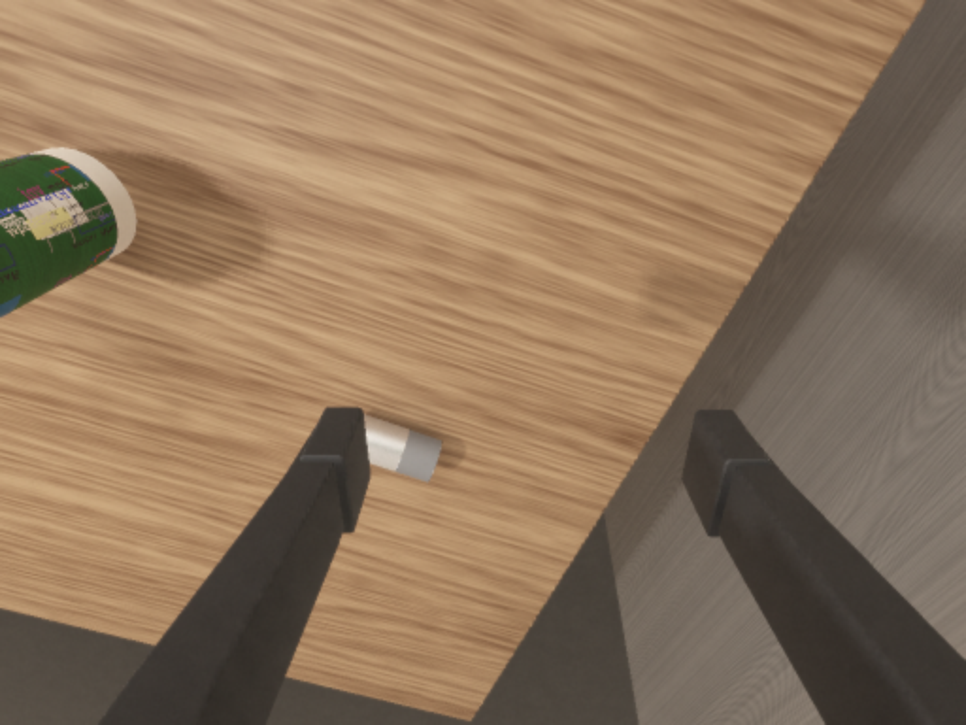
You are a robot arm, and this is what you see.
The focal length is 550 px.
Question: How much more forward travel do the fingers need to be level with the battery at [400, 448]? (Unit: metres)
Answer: It's 0.132 metres.

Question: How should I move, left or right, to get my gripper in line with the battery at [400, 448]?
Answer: My answer: left.

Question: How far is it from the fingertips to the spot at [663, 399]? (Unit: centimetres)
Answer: roughly 18.6 centimetres

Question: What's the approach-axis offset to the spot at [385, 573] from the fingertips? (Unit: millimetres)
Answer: 164 millimetres forward.

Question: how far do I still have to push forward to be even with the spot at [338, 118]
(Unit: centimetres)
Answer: Around 14.6 centimetres forward.

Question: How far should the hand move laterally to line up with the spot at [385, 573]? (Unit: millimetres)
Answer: 86 millimetres left to line up with the spot at [385, 573].

